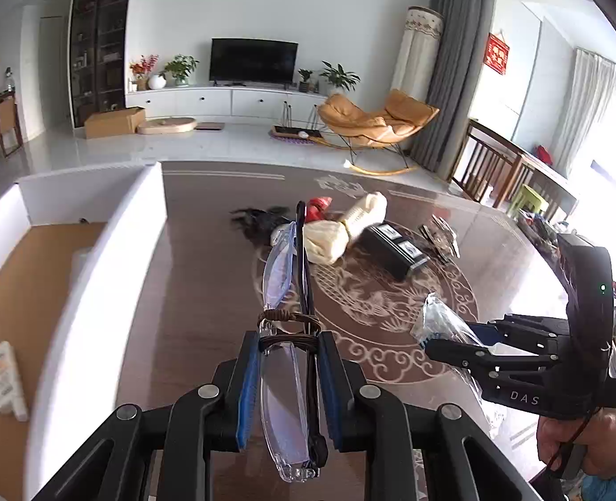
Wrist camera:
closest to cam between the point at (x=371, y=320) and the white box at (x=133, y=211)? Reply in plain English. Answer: Measured from the camera, the closer of the point at (x=371, y=320) and the white box at (x=133, y=211) is the white box at (x=133, y=211).
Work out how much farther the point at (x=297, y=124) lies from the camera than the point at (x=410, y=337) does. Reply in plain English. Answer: The point at (x=297, y=124) is farther from the camera than the point at (x=410, y=337) by 223.8 cm.
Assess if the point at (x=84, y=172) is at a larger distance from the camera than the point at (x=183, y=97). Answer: nope
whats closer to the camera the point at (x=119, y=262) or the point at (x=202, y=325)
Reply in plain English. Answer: Looking at the point at (x=119, y=262) and the point at (x=202, y=325), what sits nearer the lens is the point at (x=119, y=262).
